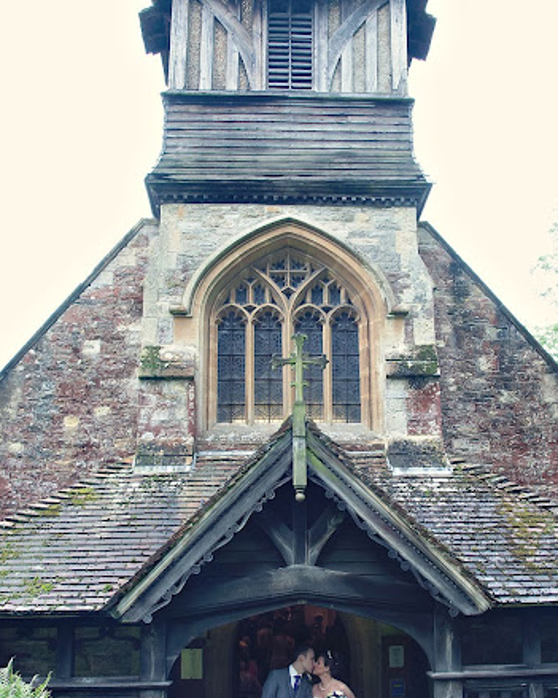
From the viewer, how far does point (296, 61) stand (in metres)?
15.9

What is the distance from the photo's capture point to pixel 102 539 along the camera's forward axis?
11762 millimetres

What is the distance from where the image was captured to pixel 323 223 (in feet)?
47.8

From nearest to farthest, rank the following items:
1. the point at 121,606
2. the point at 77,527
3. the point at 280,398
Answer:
1. the point at 121,606
2. the point at 77,527
3. the point at 280,398

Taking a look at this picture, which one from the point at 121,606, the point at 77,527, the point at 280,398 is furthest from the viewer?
the point at 280,398

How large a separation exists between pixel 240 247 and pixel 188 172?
1.38 meters

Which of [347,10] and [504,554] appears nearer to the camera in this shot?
[504,554]

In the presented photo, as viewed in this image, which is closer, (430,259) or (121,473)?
(121,473)

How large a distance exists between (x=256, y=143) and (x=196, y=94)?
1206 millimetres

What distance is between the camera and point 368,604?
35.6 ft

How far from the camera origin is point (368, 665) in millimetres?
13714

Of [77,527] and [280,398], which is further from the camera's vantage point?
[280,398]

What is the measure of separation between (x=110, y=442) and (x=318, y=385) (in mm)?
3164

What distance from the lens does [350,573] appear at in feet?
35.7

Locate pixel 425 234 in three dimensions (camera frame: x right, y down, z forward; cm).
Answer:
(233, -182, 1617)

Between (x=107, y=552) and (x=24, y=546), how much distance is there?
106cm

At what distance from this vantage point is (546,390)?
15.4 metres

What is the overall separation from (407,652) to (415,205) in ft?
20.4

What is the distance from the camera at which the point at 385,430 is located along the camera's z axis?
13.7 m

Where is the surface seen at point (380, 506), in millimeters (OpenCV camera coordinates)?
(1036, 1599, 10460)

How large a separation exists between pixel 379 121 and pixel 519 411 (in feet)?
15.8

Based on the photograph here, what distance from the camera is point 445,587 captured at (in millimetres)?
10222

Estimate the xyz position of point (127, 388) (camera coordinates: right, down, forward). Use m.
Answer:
(-2.23, 0.58, 15.11)
